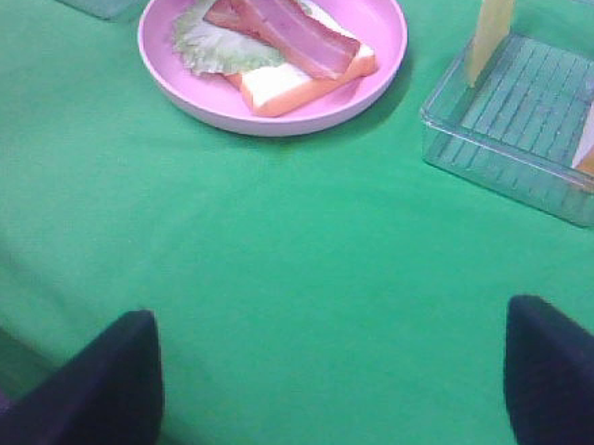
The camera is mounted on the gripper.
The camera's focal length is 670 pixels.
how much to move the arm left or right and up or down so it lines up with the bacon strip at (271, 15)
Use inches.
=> Left 1.2 inches, up 0.1 inches.
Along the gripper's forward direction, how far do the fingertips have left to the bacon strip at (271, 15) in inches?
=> About 16.4 inches.
